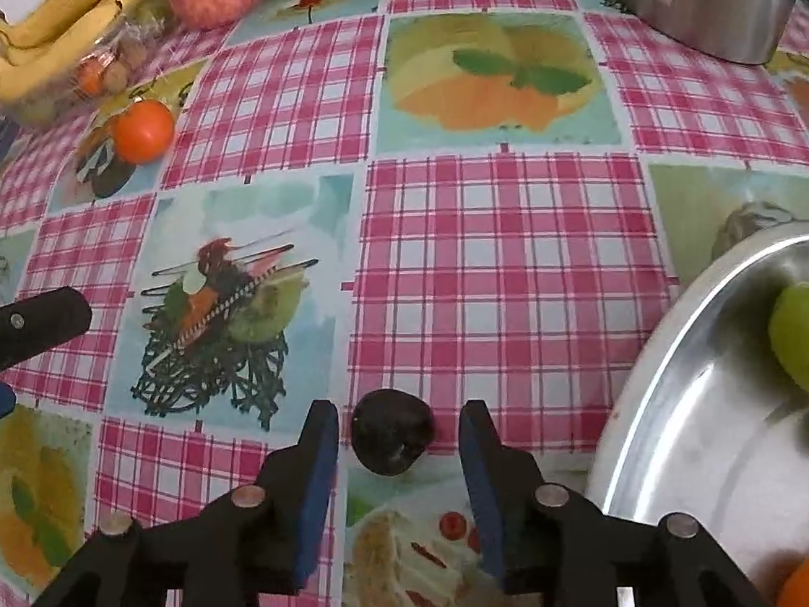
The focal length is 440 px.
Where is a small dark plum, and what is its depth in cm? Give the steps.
Position in the image: (392, 431)
Opposite edges: (349, 433), (435, 433)
Span in pixels = 435 - 349 = 86 px
Actual span ≈ 2.7 cm
Depth = focal length · actual span / span in pixels = 440 · 2.7 / 86 = 13.8 cm
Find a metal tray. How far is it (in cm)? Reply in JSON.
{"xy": [643, 424], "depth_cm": 10.7}
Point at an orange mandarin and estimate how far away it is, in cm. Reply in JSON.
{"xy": [142, 131], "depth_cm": 20.1}
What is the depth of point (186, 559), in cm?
6.1
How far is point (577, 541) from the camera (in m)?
0.062
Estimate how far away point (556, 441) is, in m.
0.133
